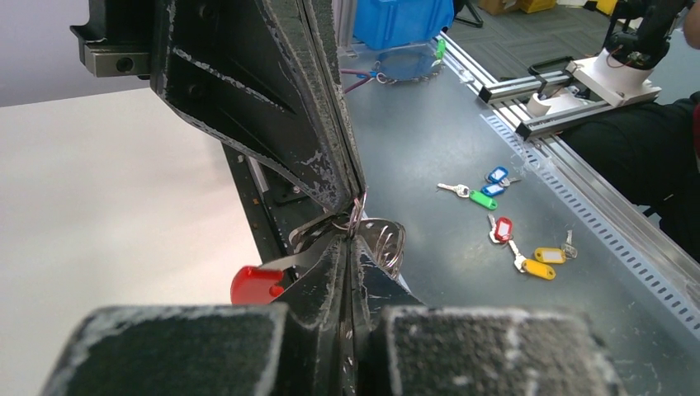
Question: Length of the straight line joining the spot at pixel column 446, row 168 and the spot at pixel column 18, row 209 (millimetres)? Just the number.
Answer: 628

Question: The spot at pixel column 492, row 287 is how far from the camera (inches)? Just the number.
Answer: 18.9

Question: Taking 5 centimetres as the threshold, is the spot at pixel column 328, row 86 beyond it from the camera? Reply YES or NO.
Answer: YES

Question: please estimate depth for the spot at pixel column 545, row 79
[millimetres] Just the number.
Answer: 798

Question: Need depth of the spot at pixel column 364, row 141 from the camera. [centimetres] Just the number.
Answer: 62.7

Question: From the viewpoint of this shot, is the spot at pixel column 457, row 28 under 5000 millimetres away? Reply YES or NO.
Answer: YES

